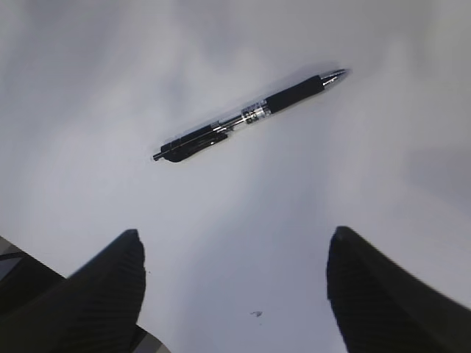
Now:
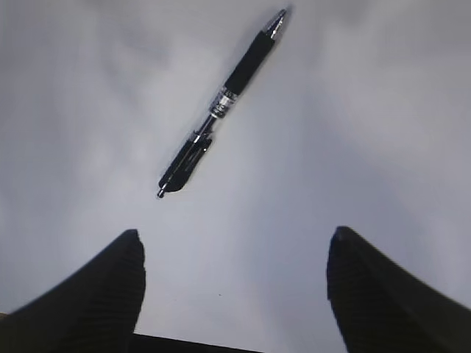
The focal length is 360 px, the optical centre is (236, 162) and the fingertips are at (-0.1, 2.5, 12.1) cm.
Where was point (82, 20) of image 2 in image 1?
out of view
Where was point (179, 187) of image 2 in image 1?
[176, 160]
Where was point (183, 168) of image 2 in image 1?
[189, 146]
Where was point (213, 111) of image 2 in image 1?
[245, 114]
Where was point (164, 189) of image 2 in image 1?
[163, 154]
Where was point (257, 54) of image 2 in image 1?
[305, 90]
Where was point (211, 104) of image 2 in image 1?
[246, 107]
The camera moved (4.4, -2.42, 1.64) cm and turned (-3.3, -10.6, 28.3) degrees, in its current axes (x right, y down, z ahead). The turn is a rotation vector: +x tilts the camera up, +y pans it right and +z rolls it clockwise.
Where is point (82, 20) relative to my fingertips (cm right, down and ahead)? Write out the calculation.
In image 1: out of view, so can't triangulate
Estimated depth ~ 23.2 cm
Right of the camera = (x - centre x) * depth / focal length = (82 - 236) * 23.2 / 360 = -9.9 cm
Down from the camera = (y - centre y) * depth / focal length = (20 - 162) * 23.2 / 360 = -9.2 cm
Offset = (right, down, depth) - fingertips = (-9.9, -9.2, 23.2) - (-0.1, 2.5, 12.1) = (-9.8, -11.7, 11.1) cm
Would closing now pinch that exact spot? no
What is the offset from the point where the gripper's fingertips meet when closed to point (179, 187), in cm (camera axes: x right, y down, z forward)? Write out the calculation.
In image 1: (176, 160)
Lens distortion: small
Without the rotation = (176, 160) rotated by (3.3, 10.6, -28.3) degrees = (242, 152)
Disparity in x = 242 - 179 = 63 px
Pixels from centre = 242 - 236 = 6 px
Depth = (focal length * move right - pixels from centre * move ahead) / disparity = (360 * 4.4 - 6 * 1.64) / 63 = (1584 - 9.84) / 63 = 1574.16 / 63 = 25.0 cm
Right of the camera = (x - centre x) * depth / focal length = (179 - 236) * 25.0 / 360 = -4.0 cm
Down from the camera = (y - centre y) * depth / focal length = (187 - 162) * 25.0 / 360 = 1.7 cm
Offset = (right, down, depth) - fingertips = (-4.0, 1.7, 25.0) - (-0.1, 2.5, 12.1) = (-3.9, -0.8, 12.9) cm
Would closing now pinch that exact spot? no
